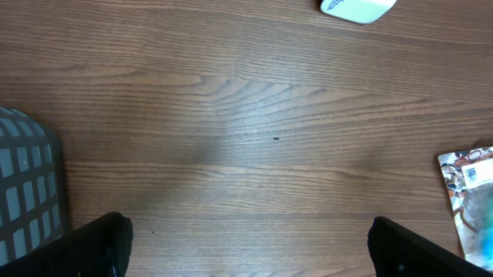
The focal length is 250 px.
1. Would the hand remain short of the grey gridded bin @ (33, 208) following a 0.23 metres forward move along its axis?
no
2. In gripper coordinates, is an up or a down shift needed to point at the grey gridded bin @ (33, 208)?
down
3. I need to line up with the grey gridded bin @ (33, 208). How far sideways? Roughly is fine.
20 centimetres left
